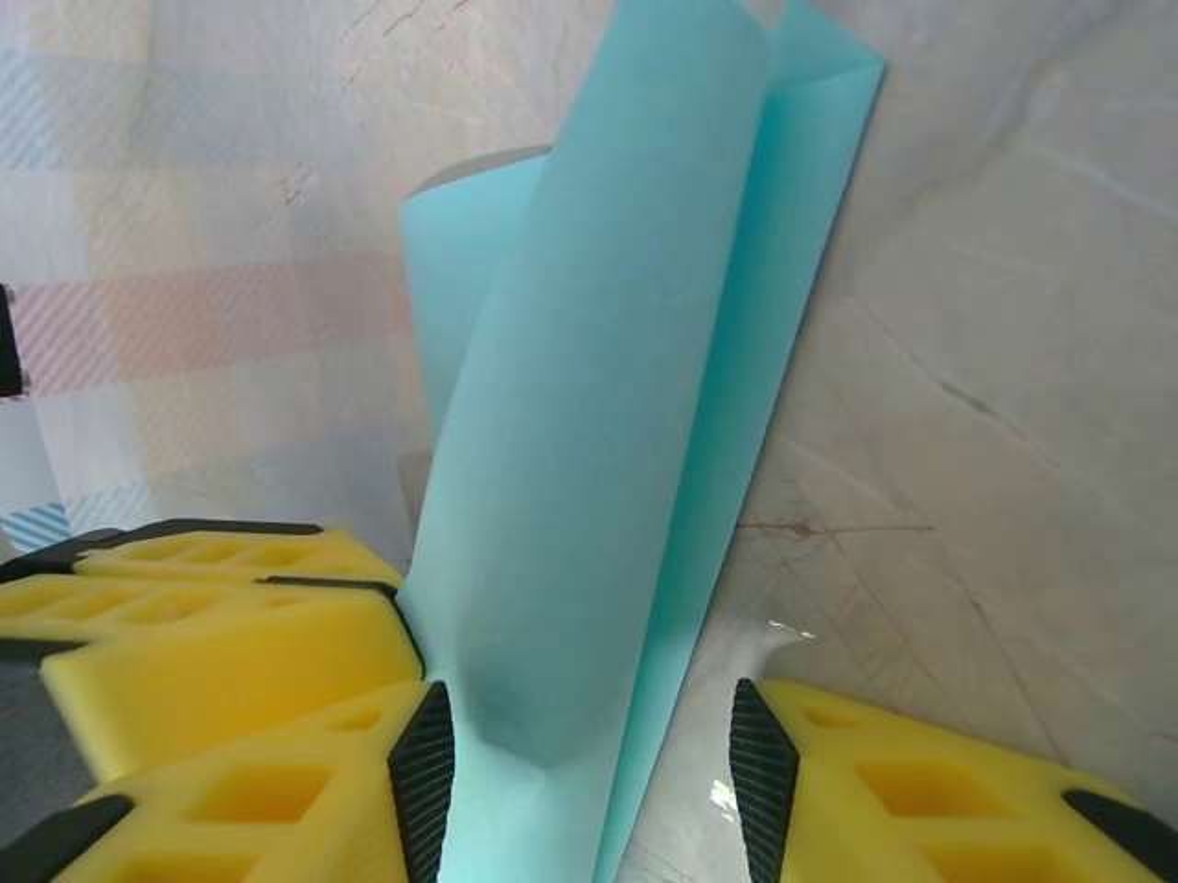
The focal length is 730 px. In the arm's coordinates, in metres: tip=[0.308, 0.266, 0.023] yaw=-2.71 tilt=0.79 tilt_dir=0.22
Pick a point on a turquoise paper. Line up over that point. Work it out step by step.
Turquoise paper: at (582, 482)
Where the gripper would land: (611, 703)
Error right in the picture ≈ -0.002 m
Error up in the picture ≈ 0.032 m
Picture right, in the arm's axes = (cos(yaw), sin(yaw)) = (cos(-2.71), sin(-2.71)) = (-0.908, -0.418)
Picture up, in the arm's axes = (-sin(yaw), cos(yaw)) = (0.418, -0.908)
Move = error right * picture right + error up * picture up = -0.002 * (-0.908, -0.418) + 0.032 * (0.418, -0.908) = (0.015, -0.028) m
New position = tip + move = (0.308, 0.266) + (0.015, -0.028) = (0.323, 0.238) m
Length of the move = sqrt(0.015^2 + (-0.028)^2) = 0.032 m
Already lined up (within 0.02 m)? 0.032 >= 0.02, so no
